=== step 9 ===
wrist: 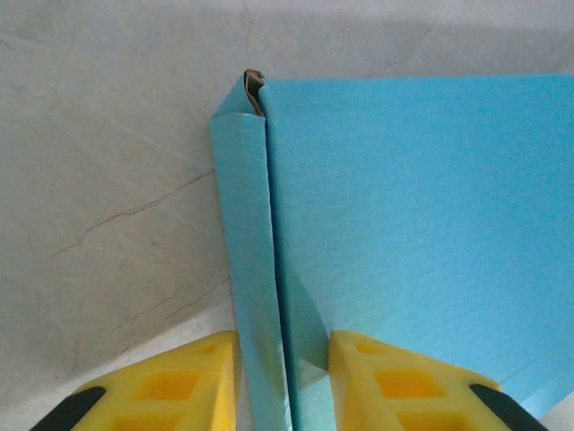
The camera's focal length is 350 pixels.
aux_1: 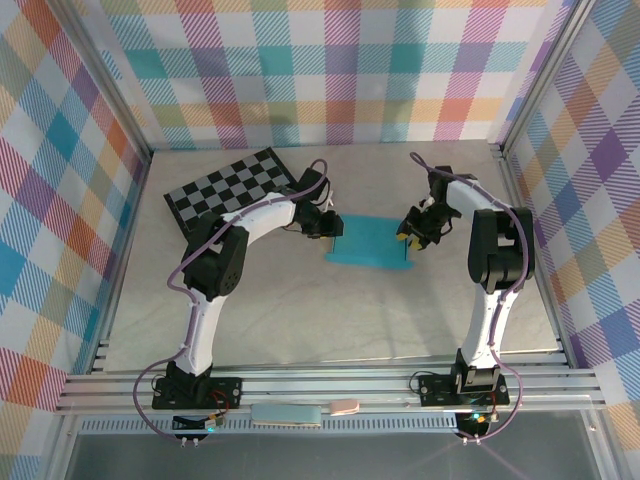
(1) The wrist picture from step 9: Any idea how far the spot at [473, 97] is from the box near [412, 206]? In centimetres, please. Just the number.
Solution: 4.6
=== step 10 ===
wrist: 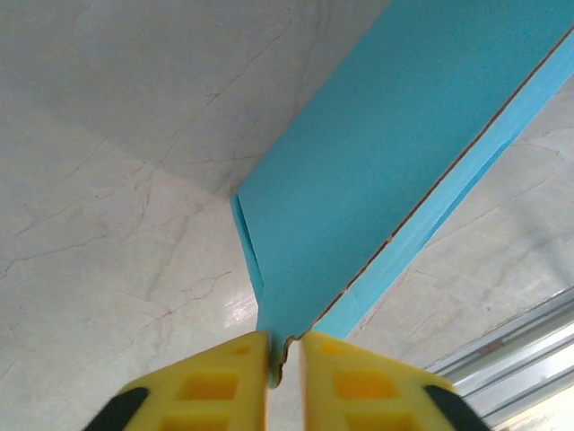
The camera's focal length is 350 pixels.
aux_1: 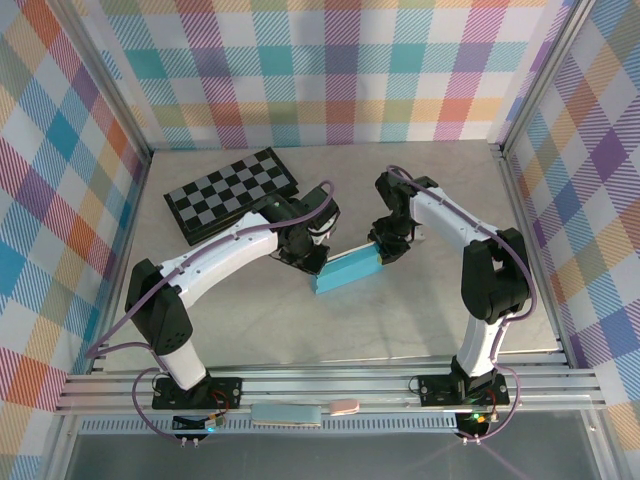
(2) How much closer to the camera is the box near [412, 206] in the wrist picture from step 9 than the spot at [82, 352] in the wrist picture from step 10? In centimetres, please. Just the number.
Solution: 13.4
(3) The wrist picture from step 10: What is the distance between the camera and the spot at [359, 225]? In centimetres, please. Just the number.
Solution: 9.5
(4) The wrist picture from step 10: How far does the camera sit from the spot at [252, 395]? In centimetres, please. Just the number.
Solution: 6.1
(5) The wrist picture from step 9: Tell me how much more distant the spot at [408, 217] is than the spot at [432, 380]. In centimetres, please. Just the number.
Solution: 4.5
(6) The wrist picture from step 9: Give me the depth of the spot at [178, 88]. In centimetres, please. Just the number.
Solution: 9.1
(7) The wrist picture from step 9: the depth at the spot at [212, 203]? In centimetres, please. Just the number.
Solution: 10.0
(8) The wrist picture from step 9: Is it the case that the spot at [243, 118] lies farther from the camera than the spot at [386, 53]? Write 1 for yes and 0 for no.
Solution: 0
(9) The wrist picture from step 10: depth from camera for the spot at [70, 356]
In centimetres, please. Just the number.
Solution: 24.4
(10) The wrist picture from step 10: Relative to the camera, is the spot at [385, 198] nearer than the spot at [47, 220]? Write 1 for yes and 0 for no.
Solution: 1
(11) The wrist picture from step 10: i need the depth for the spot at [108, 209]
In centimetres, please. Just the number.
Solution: 22.2
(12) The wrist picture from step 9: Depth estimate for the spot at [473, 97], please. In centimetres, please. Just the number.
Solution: 12.0
